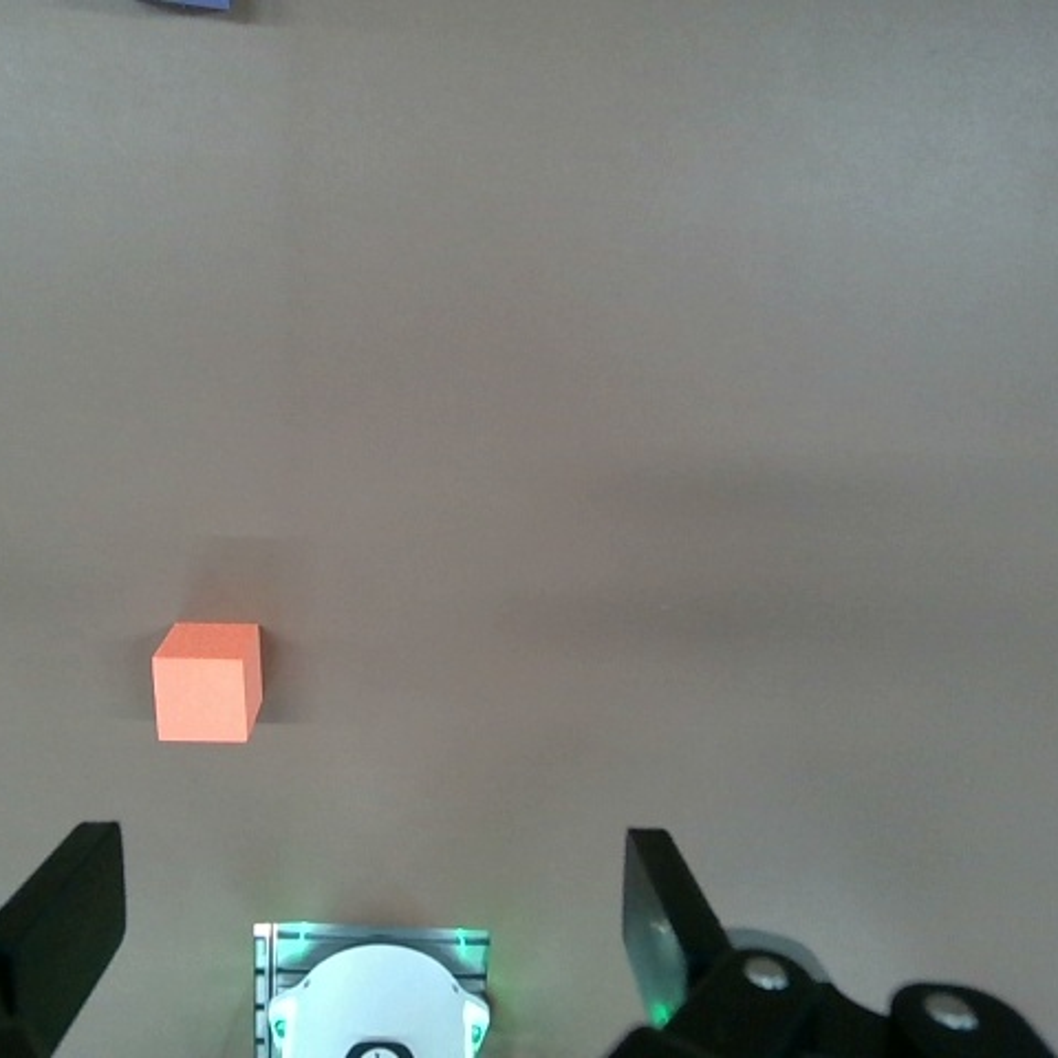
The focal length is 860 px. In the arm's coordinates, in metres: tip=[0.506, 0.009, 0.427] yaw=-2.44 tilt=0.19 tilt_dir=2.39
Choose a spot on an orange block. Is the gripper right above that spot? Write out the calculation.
Orange block: at (206, 682)
Going straight down, the gripper lands at: (400, 432)
Offset right in the image ~ -0.132 m
Offset up in the image ~ -0.155 m
Image right, in the arm's axes = (cos(yaw), sin(yaw)) = (cos(-2.44), sin(-2.44)) = (-0.764, -0.645)
Image up, in the arm's axes = (-sin(yaw), cos(yaw)) = (0.645, -0.764)
Move = offset right * image right + offset up * image up = -0.132 * (-0.764, -0.645) + (-0.155) * (0.645, -0.764) = (0.001, 0.204) m
Goal = tip + move = (0.506, 0.009) + (0.001, 0.204) = (0.507, 0.213) m
Length of the move = sqrt(0.001**2 + 0.204**2) = 0.204 m
Lined up (within 0.02 m)? 0.204 >= 0.02, so no
